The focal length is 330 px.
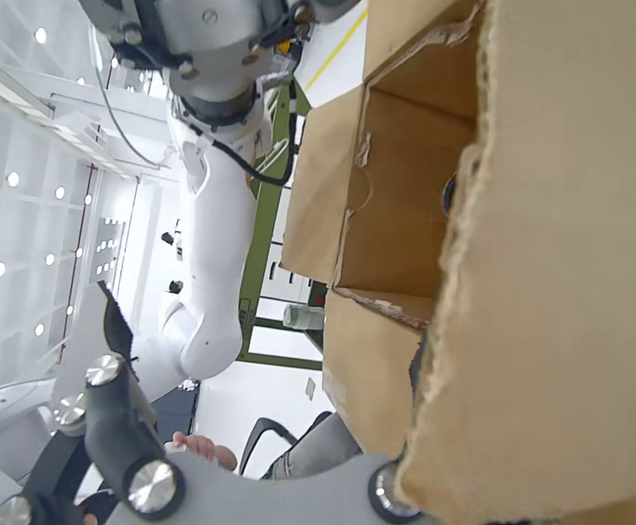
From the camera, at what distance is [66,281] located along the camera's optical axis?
5.966 meters

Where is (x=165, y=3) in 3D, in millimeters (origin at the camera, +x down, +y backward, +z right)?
(-146, -168, -86)

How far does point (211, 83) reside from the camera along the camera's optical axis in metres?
0.207

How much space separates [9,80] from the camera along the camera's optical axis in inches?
145.01

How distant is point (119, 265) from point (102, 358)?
7.372 m

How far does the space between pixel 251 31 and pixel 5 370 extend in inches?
277.17

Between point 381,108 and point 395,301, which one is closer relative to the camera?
point 395,301

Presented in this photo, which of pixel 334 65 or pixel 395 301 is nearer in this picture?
pixel 395 301

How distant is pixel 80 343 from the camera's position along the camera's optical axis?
0.286ft

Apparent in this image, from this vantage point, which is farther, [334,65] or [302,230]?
[334,65]

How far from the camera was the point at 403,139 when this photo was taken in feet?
1.240

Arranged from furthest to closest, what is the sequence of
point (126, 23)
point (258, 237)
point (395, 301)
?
point (258, 237)
point (395, 301)
point (126, 23)

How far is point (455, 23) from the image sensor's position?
0.804ft

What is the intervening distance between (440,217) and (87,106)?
642.4 cm

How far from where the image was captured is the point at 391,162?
14.77 inches

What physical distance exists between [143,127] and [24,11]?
215.9 centimetres

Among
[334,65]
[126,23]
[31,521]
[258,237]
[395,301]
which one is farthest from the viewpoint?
[334,65]

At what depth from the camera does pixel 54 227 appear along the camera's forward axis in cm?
554.1

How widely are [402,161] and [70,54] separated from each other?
697.8cm

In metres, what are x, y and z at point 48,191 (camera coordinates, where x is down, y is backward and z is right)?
(-1.297, -5.301, -4.891)

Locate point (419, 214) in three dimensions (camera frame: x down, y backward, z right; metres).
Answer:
(-0.057, -0.396, 0.117)

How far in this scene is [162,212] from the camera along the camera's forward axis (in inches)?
243.56

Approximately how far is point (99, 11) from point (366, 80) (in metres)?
0.278
